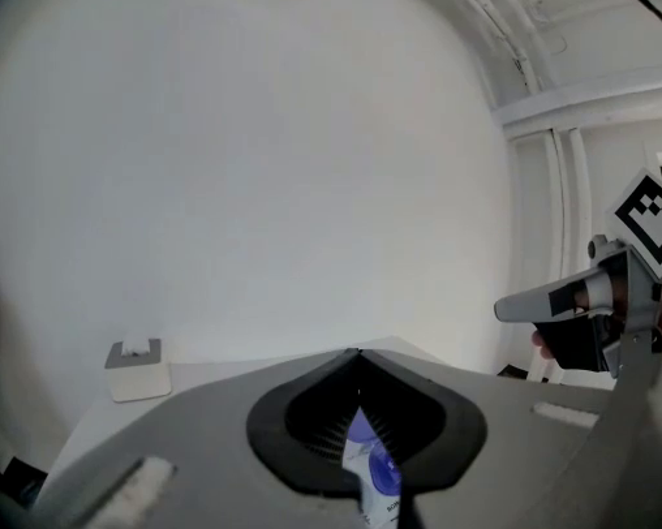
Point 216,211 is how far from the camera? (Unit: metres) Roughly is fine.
~0.40 m
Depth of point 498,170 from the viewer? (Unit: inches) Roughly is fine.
~35 in
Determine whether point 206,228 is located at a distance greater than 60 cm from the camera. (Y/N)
N
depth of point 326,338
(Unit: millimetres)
~531 mm
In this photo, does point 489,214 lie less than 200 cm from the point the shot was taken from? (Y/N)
Y
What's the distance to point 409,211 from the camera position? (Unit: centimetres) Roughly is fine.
~60 cm
